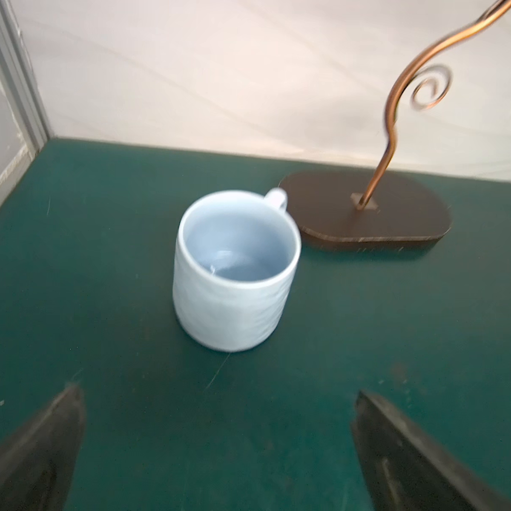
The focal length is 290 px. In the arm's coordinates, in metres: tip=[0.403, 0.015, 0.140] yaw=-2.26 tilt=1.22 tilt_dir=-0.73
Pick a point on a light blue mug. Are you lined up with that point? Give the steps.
Light blue mug: pixel (233, 270)
Going straight down, the gripper lands at: (203, 471)
Gap right in the image ≈ 0.022 m
Gap up in the image ≈ 0.145 m
Image right, in the arm's axes = (cos(yaw), sin(yaw)) = (cos(-2.26), sin(-2.26)) = (-0.636, -0.772)
Image up, in the arm's axes = (-sin(yaw), cos(yaw)) = (0.772, -0.636)
Move = gap right · image right + gap up · image up = 0.022 · (-0.636, -0.772) + 0.145 · (0.772, -0.636) = (0.098, -0.109) m
New position = tip + move = (0.403, 0.015) + (0.098, -0.109) = (0.501, -0.094) m
Length of the move = √(0.098² + (-0.109)²) = 0.147 m
Lined up (within 0.02 m)? 0.147 ≥ 0.02, so no
